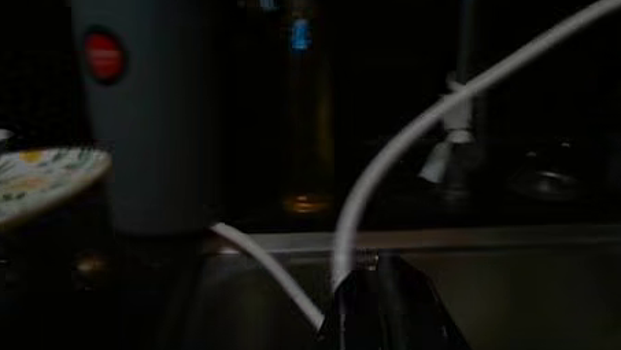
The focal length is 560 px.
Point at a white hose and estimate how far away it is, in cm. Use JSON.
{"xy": [232, 235], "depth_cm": 51.8}
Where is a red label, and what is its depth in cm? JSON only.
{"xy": [104, 54], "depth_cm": 43.7}
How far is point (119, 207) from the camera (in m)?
0.492
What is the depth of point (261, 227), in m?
0.541
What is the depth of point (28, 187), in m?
0.306
